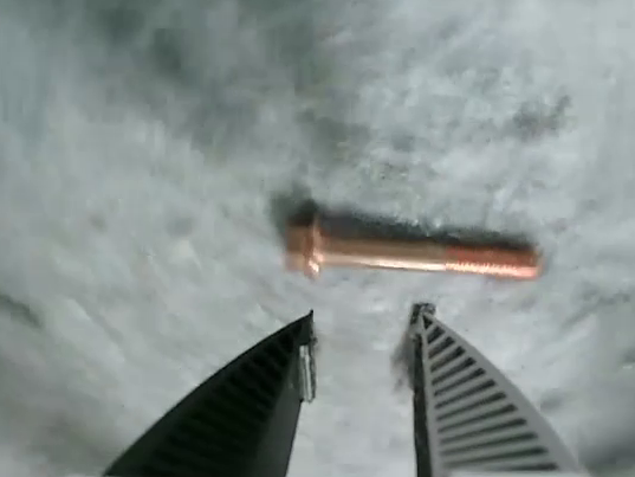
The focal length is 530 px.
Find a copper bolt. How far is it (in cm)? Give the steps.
Position in the image: (312, 250)
Edge pixels: (286, 248), (533, 250)
Apparent span = √((533 - 286)² + (250 - 248)²) = 247 px
Real span ≈ 7.4 cm
Distance from the camera = focal length × real span / apparent span = 530 × 7.4 / 247 = 15.9 cm
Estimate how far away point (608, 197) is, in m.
0.148
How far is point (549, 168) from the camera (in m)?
0.145
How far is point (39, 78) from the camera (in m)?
0.144
